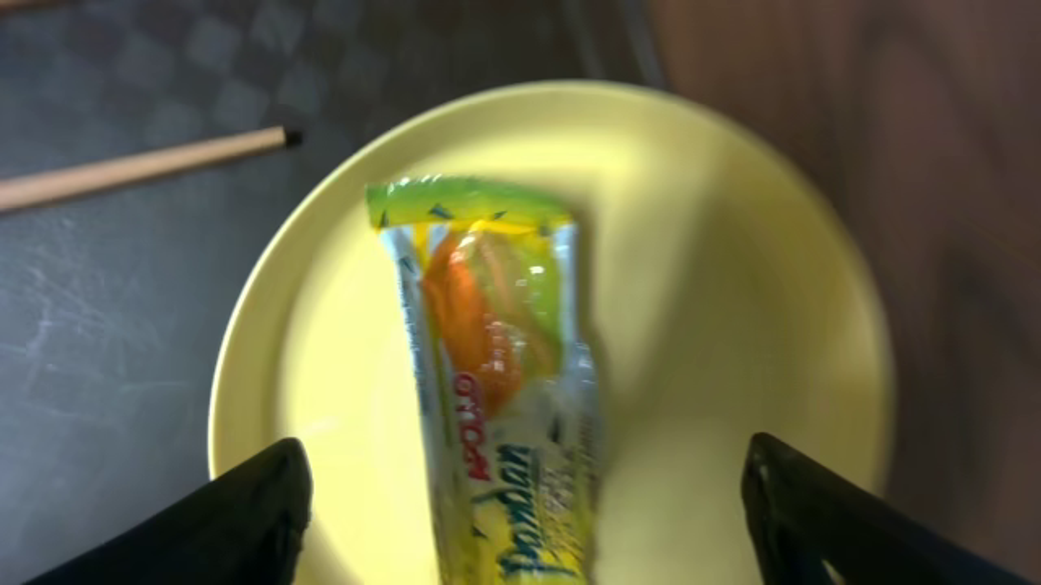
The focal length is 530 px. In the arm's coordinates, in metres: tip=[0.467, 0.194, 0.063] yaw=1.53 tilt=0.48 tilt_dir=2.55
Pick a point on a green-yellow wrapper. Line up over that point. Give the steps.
Green-yellow wrapper: at (490, 358)
Going straight down, the gripper lands at: (461, 407)
Error right in the image ≈ 0.008 m
Error up in the image ≈ 0.013 m
Image right, in the arm's axes = (cos(yaw), sin(yaw)) = (cos(1.53), sin(1.53)) = (0.041, 0.999)
Image up, in the arm's axes = (-sin(yaw), cos(yaw)) = (-0.999, 0.041)
Move = error right × image right + error up × image up = 0.008 × (0.041, 0.999) + 0.013 × (-0.999, 0.041) = (-0.013, 0.009) m
Goal = tip + move = (0.467, 0.194) + (-0.013, 0.009) = (0.454, 0.203) m
Length of the move = √((-0.013)² + 0.009²) = 0.016 m
Lined up already (within 0.02 m)? 0.016 < 0.02, so yes
